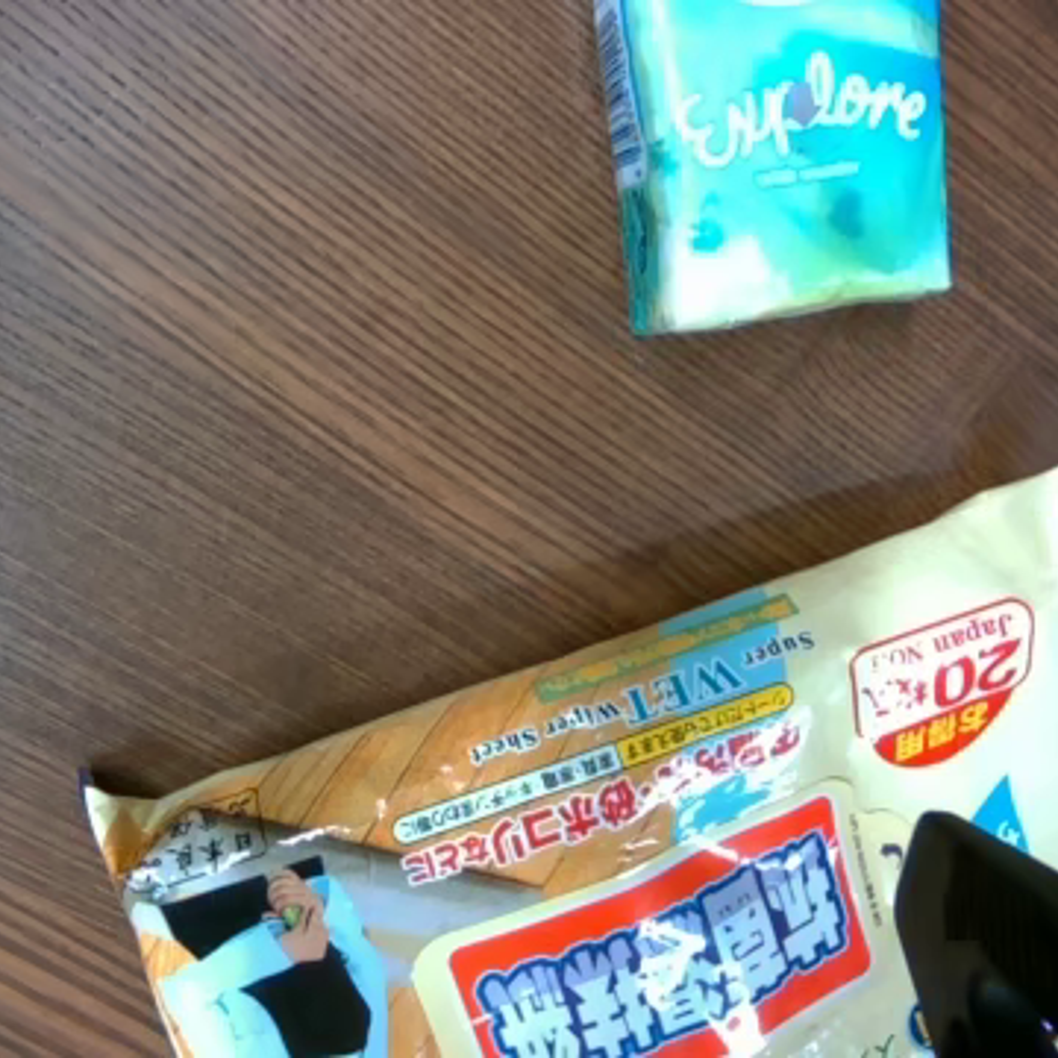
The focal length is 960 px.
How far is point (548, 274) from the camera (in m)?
0.19
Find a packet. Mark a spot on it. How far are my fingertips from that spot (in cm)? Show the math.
Where the fingertips would meet: pixel (416, 868), depth ≈ 9.5 cm
Packet: pixel (771, 98), depth ≈ 15.6 cm
Forward = object depth - fingertip depth = 15.6 - 9.5 = 6.1 cm
Right of the fingertips ≈ 5.8 cm
Down from the fingertips ≈ -10.5 cm
Distance = √(forward² + right² + down²) = √(6.1² + 5.8² + (-10.5)²) = 13.5 cm
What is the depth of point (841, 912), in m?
0.20
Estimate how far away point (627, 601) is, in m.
0.20
